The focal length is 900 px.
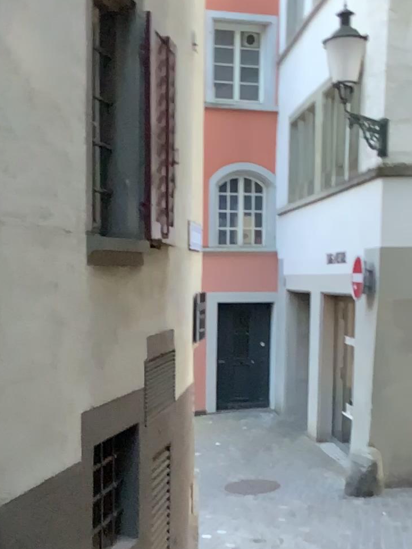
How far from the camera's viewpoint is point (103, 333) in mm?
4653

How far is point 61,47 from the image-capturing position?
13.1 ft

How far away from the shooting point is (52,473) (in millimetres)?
3842

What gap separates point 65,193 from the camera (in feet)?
13.0

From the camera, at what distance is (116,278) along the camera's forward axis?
15.8 ft

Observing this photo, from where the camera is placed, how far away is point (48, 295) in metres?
3.72
